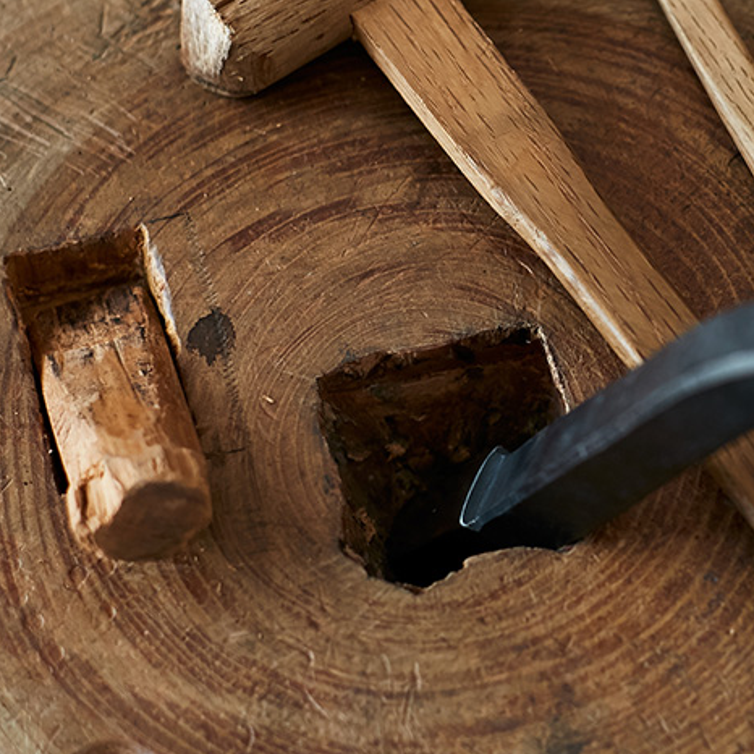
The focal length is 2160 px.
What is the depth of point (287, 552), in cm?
57.5
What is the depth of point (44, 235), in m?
0.608
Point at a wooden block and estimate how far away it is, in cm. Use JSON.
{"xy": [114, 400], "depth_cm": 57.1}
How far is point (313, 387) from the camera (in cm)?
59.4
